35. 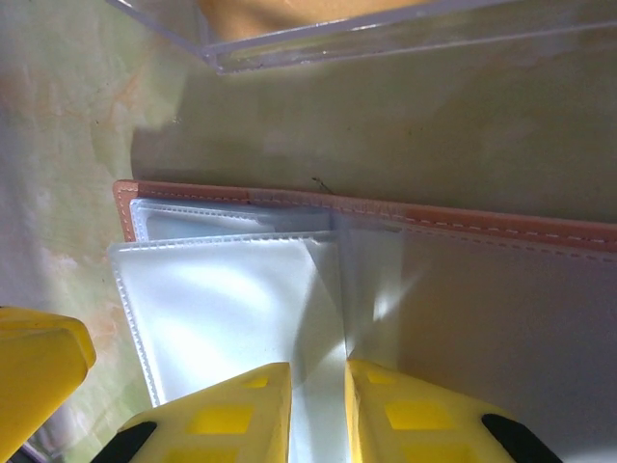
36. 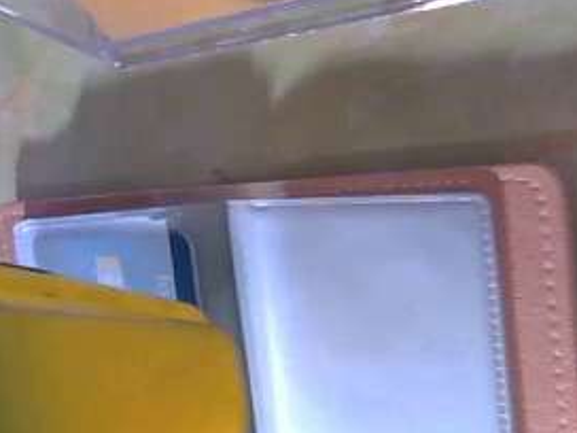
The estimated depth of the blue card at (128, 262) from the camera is 18.9 cm.
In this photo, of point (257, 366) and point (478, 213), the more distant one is point (257, 366).
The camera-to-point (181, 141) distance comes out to 19.2 cm.
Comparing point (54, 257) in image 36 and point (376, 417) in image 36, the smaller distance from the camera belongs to point (376, 417) in image 36.
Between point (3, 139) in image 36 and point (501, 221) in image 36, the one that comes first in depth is point (501, 221) in image 36.
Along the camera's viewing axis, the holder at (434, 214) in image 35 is 7.7 cm out.
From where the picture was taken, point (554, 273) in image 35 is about 6.8 cm away.
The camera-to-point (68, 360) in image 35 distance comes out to 9.7 cm.
